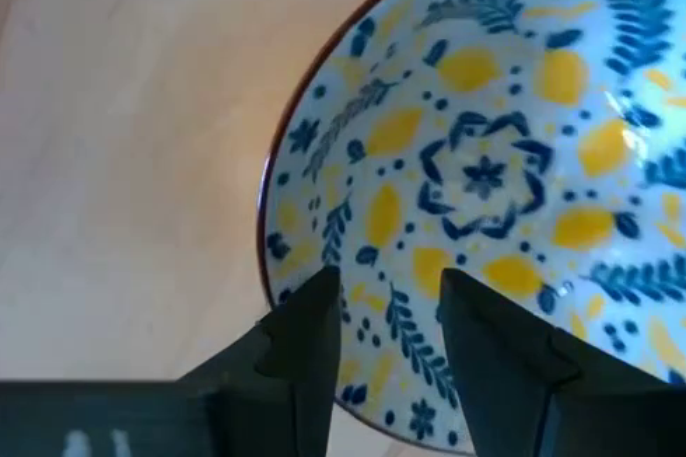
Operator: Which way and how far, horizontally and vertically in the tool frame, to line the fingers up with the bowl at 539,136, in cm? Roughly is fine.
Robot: right 5 centimetres; up 3 centimetres
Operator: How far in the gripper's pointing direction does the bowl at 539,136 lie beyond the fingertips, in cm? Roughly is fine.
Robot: 4 centimetres
